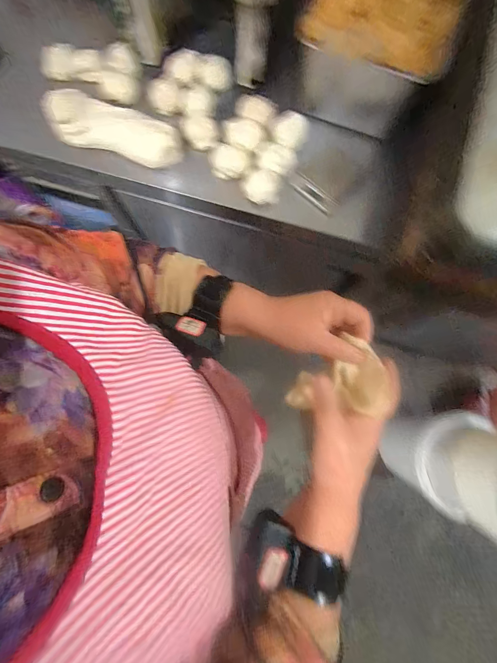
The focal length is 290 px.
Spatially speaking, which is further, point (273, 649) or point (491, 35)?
point (491, 35)

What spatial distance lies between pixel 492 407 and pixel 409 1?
4.169 ft

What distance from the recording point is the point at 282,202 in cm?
60.3

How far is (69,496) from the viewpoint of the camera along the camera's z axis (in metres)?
0.169

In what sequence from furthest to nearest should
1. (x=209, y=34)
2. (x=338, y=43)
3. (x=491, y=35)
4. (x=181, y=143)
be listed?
(x=209, y=34), (x=181, y=143), (x=338, y=43), (x=491, y=35)

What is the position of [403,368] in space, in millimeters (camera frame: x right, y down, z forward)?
(789, 190, 1483)

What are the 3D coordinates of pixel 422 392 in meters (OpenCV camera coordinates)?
(0.859, 0.302, 1.439)

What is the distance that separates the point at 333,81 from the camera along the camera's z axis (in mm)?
563

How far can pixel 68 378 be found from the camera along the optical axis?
0.641 ft

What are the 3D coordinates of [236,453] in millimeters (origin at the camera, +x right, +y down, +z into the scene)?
(-16, 165, 394)

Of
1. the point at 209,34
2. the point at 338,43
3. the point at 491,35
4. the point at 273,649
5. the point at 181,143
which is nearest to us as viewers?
the point at 273,649

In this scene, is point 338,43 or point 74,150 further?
point 74,150

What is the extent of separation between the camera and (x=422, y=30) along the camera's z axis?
21.59 inches

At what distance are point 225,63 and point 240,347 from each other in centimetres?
99.7

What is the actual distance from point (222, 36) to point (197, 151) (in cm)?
34.1

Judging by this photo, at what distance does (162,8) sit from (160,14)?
0.051 feet

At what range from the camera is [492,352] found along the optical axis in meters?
1.247

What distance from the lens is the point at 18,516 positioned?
14.7 centimetres

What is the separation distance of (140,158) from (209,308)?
486 millimetres

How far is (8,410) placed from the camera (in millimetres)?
163

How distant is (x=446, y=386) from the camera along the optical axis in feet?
4.544

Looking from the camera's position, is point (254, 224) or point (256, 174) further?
point (254, 224)
